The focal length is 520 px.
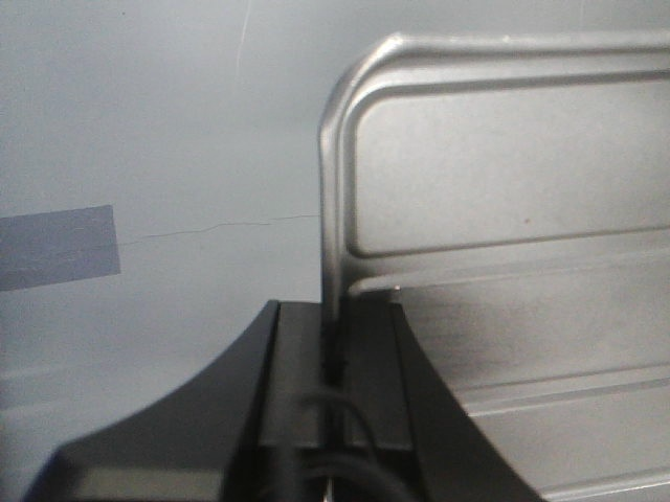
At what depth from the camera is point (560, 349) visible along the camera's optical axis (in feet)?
0.464

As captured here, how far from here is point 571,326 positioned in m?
0.140

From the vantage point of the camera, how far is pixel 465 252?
0.413 feet

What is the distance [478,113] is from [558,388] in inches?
3.23

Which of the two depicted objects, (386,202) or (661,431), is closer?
(386,202)

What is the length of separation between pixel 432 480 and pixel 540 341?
0.293 feet

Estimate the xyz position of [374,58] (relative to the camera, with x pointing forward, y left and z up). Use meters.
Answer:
(0.107, -0.012, 0.035)

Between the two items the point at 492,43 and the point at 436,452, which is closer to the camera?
the point at 436,452

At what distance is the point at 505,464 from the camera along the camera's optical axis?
67 millimetres

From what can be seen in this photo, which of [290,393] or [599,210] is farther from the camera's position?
[599,210]

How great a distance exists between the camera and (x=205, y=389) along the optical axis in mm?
80

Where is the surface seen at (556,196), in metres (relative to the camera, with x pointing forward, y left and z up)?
(0.126, -0.057, 0.007)

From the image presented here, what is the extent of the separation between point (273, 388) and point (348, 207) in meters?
0.043

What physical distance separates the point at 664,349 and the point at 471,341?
5.8 cm

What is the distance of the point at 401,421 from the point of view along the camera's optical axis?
7.7cm

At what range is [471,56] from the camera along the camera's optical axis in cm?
11.1

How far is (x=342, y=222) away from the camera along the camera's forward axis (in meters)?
0.115
